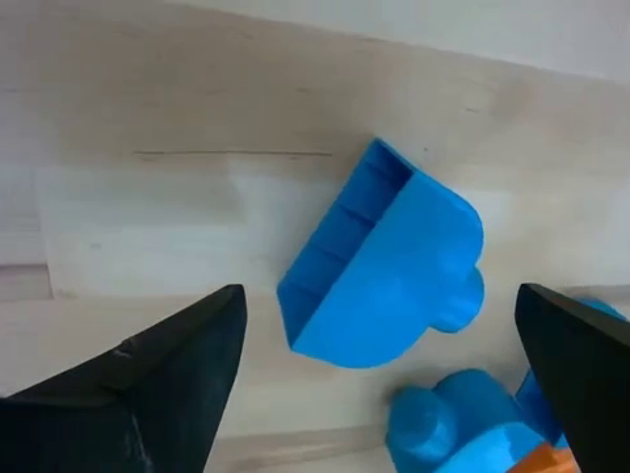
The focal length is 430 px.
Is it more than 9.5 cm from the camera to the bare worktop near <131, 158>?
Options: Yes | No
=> Yes
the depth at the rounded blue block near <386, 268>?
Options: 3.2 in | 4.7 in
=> 4.7 in
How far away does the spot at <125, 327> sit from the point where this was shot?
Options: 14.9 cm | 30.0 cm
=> 14.9 cm
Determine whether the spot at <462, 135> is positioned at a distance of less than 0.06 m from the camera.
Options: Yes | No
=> No
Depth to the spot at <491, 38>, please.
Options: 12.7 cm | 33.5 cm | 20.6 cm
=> 12.7 cm
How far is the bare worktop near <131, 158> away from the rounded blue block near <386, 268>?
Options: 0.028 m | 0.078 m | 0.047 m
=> 0.078 m
